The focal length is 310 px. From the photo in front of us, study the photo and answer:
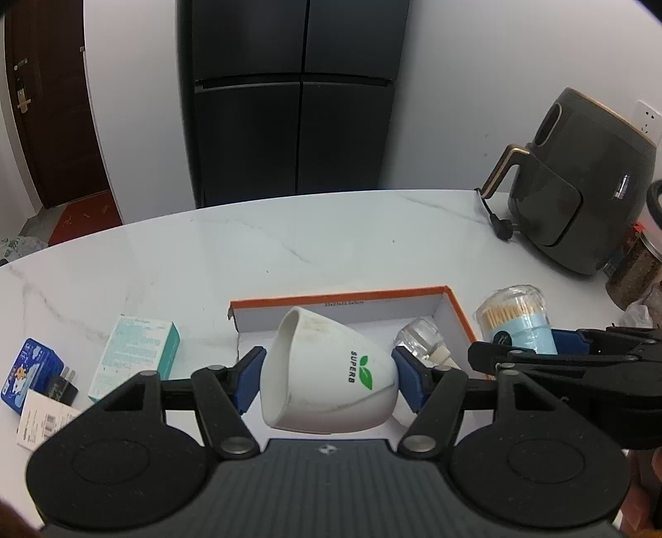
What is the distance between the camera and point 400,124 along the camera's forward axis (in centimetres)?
122.8

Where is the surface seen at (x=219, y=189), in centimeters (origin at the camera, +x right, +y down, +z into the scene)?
(-47.4, -40.0, 121.1)

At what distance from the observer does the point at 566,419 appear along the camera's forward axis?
56 millimetres

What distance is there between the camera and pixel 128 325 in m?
0.267

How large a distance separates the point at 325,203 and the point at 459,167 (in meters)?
0.727

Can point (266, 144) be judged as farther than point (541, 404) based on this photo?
Yes

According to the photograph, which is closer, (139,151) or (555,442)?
(555,442)

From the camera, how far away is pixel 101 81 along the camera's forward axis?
0.664 metres

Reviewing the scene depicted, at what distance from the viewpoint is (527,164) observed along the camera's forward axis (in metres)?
0.430

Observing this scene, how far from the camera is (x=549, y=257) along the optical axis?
47.2 centimetres

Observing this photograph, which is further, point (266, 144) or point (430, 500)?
point (266, 144)

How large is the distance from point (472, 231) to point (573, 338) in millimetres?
377

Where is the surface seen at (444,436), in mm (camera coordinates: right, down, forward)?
(27, 36, 62)

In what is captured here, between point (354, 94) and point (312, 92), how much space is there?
178mm

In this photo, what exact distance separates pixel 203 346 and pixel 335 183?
1.214 metres

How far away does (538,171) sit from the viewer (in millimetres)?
407

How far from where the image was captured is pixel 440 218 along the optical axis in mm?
504
